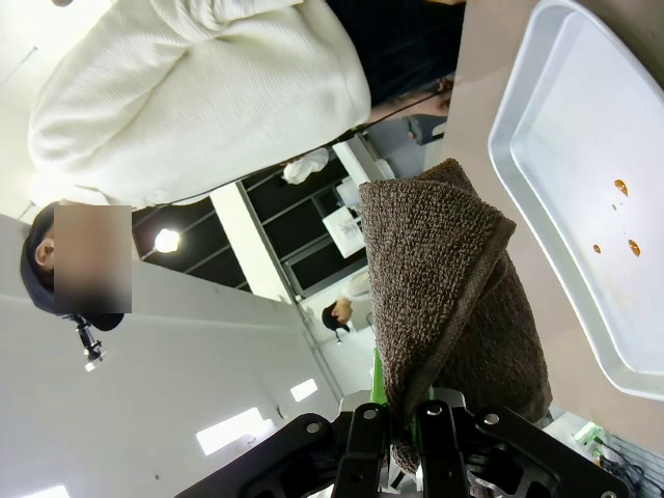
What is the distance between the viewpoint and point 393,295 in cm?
11.9

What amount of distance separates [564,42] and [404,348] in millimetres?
287

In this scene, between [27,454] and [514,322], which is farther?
[27,454]

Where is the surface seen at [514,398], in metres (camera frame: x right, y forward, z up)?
(0.071, 0.126, -0.054)

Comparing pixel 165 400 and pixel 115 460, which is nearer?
pixel 115 460

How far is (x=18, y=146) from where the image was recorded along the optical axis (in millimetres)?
2653

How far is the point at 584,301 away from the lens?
1.268 ft

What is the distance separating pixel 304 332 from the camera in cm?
586.4

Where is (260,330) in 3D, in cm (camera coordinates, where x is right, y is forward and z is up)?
(-79.5, 443.4, -85.5)

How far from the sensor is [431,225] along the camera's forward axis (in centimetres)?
11.8

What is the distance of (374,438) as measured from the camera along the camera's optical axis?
9.3 centimetres

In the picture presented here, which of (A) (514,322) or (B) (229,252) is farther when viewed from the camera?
(B) (229,252)

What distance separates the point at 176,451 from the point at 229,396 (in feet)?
3.181

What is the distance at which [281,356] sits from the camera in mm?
4558

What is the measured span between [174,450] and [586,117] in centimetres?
252.6

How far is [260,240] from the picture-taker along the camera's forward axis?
5.830m

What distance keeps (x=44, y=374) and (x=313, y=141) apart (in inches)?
71.72

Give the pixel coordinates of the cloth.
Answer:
(445, 280)
